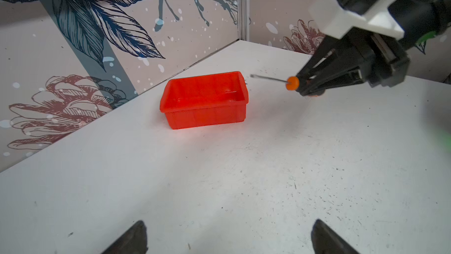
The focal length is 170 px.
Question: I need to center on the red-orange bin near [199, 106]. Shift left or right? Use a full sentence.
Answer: To grasp the red-orange bin near [199, 106], the jaws have to slide left.

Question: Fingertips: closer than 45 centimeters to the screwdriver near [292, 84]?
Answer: yes

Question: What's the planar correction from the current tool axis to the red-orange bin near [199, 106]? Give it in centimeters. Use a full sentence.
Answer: The alignment correction needed for the red-orange bin near [199, 106] in the tool frame is 5.6 centimeters left and 2.8 centimeters down.

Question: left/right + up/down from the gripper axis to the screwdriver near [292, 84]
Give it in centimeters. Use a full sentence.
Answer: In the end effector's frame, pointing the fingers straight at the screwdriver near [292, 84] calls for a shift of 9.3 centimeters right and 3.9 centimeters up.

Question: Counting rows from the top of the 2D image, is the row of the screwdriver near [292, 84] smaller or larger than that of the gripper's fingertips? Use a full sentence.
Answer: The row number is smaller for the screwdriver near [292, 84].

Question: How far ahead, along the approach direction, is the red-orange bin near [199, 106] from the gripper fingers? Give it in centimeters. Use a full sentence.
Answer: In the pointing direction, the distance still to close between the jaws and the red-orange bin near [199, 106] is 28.4 centimeters.

